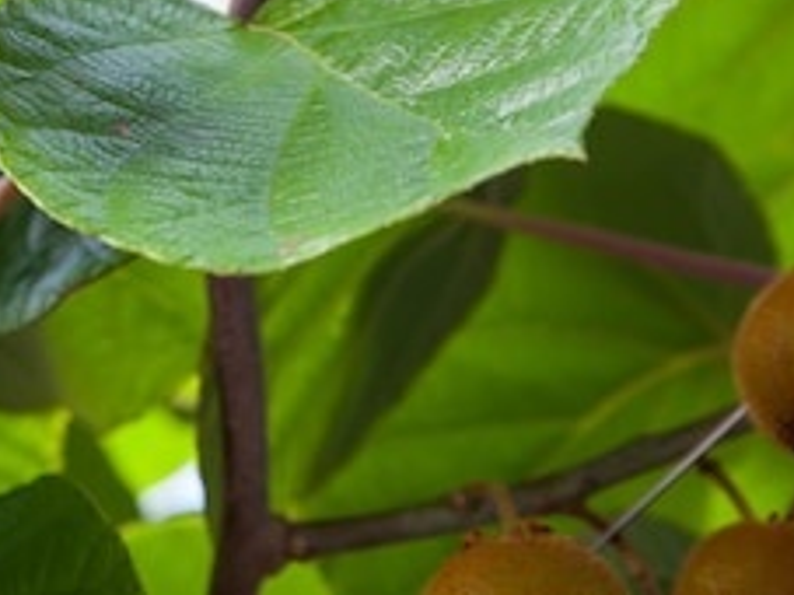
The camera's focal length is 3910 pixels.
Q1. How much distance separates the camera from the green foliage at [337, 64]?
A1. 29.8 inches

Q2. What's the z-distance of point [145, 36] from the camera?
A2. 30.8 inches

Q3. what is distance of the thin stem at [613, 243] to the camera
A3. 35.9 inches

